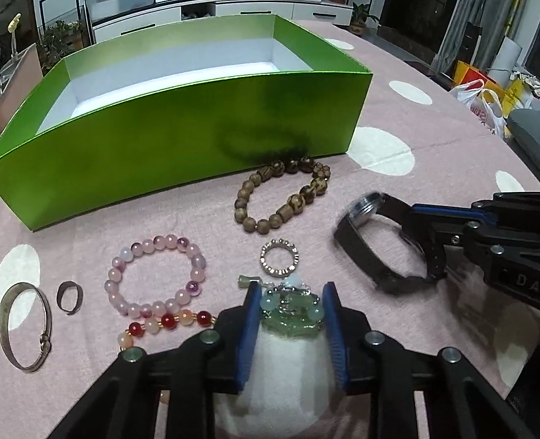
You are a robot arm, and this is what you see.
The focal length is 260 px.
Input: Pixel (480,230) to pixel (240,283), how far? Use cm.
Output: 12.9 cm
Input: Estimate the real-world distance between pixel (131,260) and pixel (108,158). Use cm.
Output: 6.3 cm
Input: How much is the distance from pixel (363,131) to pixel (197,129)? Use cm.
Output: 15.8 cm
